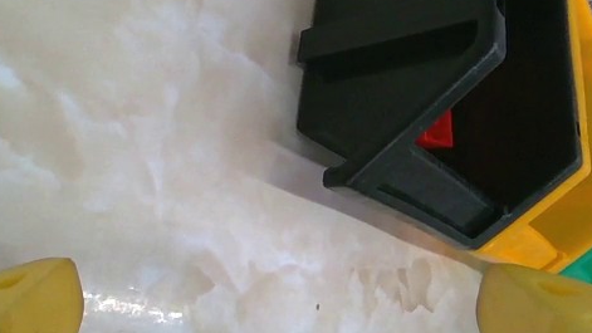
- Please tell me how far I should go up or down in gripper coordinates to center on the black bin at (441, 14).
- Move 3.0 cm up.
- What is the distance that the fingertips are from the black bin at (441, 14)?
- It's 10.2 cm.
